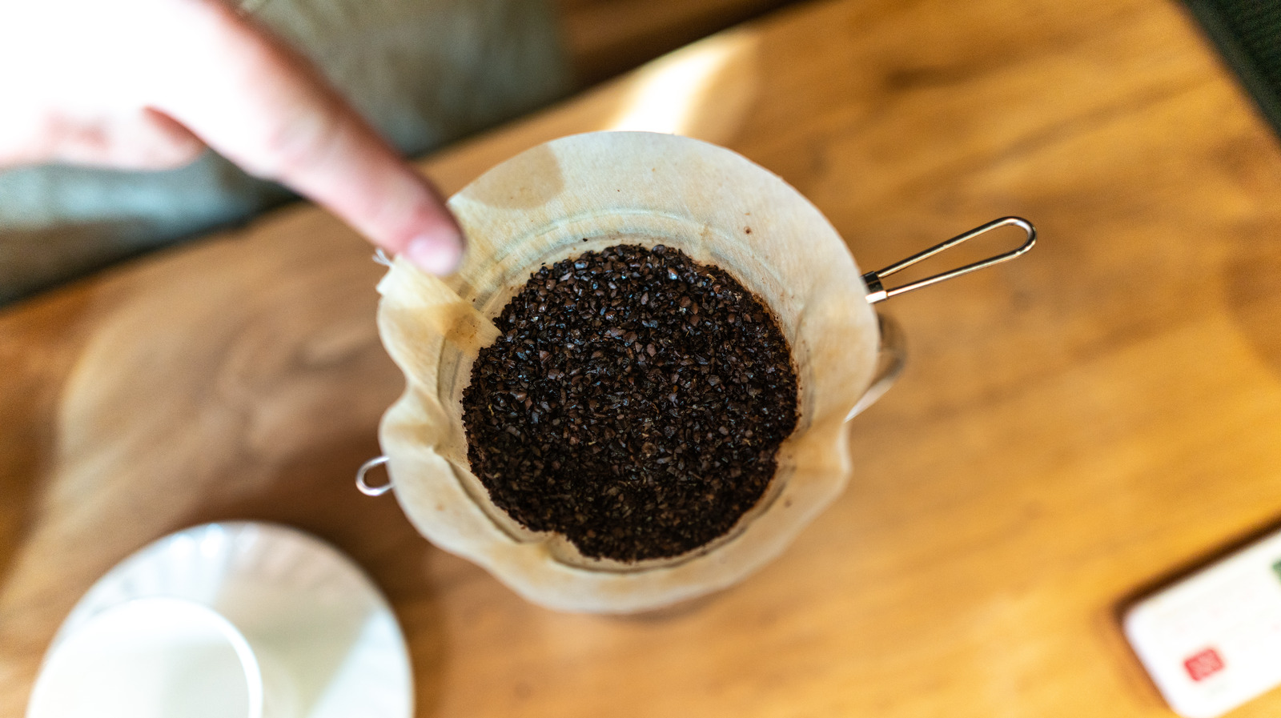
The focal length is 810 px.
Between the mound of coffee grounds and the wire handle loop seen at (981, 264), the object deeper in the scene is the mound of coffee grounds.
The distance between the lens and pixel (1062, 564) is 230 millimeters.
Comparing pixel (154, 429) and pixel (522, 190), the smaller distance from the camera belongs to pixel (522, 190).
